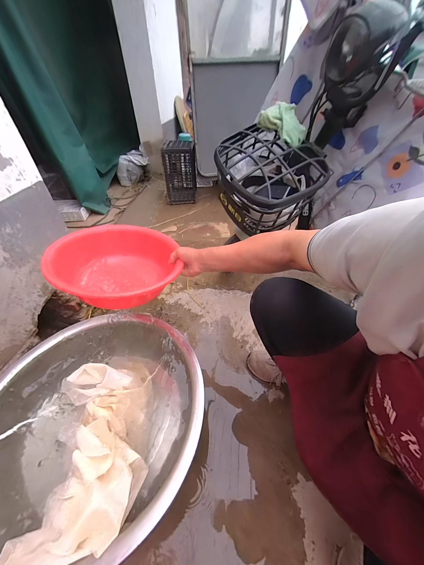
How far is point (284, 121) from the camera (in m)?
0.614
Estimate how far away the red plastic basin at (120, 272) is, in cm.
62.8
